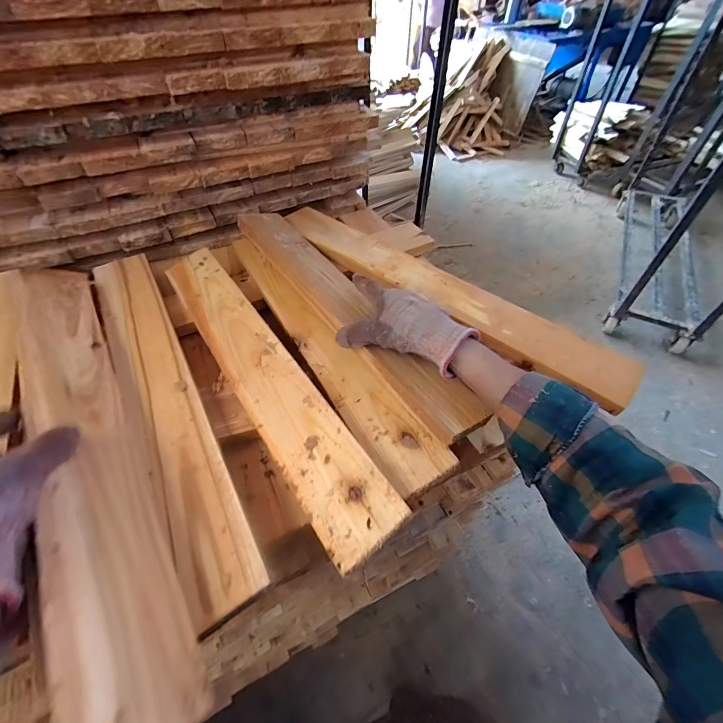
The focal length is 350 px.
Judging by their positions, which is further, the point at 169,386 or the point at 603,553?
the point at 169,386

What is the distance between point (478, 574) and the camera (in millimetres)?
1209

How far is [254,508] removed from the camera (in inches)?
13.65

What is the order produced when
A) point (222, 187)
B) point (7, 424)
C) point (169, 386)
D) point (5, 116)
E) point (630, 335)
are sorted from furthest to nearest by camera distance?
point (630, 335) → point (222, 187) → point (5, 116) → point (169, 386) → point (7, 424)

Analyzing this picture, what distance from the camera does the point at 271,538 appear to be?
0.329 metres

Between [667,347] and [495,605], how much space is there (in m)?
1.791

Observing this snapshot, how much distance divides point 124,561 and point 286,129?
1.905 feet

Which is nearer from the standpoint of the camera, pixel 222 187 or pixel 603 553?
pixel 603 553

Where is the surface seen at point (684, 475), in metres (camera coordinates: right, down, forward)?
(0.242, 0.086, 0.264)

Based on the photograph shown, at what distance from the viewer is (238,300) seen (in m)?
0.451

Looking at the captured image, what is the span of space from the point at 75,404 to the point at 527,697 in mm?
1356

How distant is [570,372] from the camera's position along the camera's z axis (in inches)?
15.50

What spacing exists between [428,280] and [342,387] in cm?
21.9

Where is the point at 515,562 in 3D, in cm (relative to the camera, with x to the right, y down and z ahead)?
(54.3, 71.2, 124.3)

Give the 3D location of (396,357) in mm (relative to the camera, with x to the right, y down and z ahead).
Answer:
(39, -5, 394)

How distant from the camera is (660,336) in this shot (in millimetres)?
2013

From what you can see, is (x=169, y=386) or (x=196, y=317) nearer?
(x=169, y=386)

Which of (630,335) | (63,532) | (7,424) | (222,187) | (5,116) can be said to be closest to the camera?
(63,532)

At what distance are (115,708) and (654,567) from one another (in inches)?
12.93

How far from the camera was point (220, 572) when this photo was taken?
274 millimetres

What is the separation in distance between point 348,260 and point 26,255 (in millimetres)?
467

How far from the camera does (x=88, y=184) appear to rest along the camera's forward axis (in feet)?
1.661

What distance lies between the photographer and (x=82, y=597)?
22.8 cm
